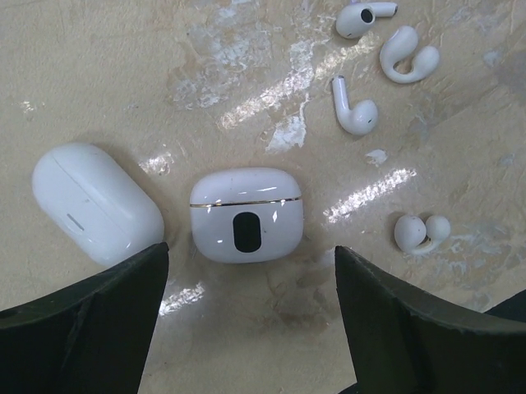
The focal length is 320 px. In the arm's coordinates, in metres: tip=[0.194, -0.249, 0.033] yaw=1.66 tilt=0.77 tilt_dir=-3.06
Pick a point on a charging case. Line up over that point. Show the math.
Charging case: pixel (245, 209)
Spot straight below the gripper: (250, 252)
Offset right in the picture ~ -0.001 m
Offset up in the picture ~ 0.020 m
Picture right, in the arm's axes = (cos(yaw), sin(yaw)) = (cos(1.66), sin(1.66)) = (-0.089, 0.996)
Picture up, in the arm's axes = (-sin(yaw), cos(yaw)) = (-0.996, -0.089)
Move = offset right * picture right + offset up * picture up = -0.001 * (-0.089, 0.996) + 0.020 * (-0.996, -0.089) = (-0.020, -0.003) m
Target = tip + move = (0.194, -0.249) + (-0.020, -0.003) = (0.174, -0.252) m
Length of the move = sqrt((-0.020)**2 + (-0.003)**2) = 0.02022 m
Already lined up (within 0.02 m)? 0.02022 >= 0.02, so no
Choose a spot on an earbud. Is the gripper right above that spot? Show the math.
Earbud: pixel (358, 121)
Spot straight below the gripper: (250, 252)
Offset right in the picture ~ 0.052 m
Offset up in the picture ~ 0.062 m
Picture right, in the arm's axes = (cos(yaw), sin(yaw)) = (cos(1.66), sin(1.66)) = (-0.089, 0.996)
Picture up, in the arm's axes = (-sin(yaw), cos(yaw)) = (-0.996, -0.089)
Move = offset right * picture right + offset up * picture up = 0.052 * (-0.089, 0.996) + 0.062 * (-0.996, -0.089) = (-0.066, 0.046) m
Target = tip + move = (0.194, -0.249) + (-0.066, 0.046) = (0.128, -0.203) m
Length of the move = sqrt((-0.066)**2 + 0.046**2) = 0.080 m
Lined up (within 0.02 m)? 0.080 >= 0.02, so no
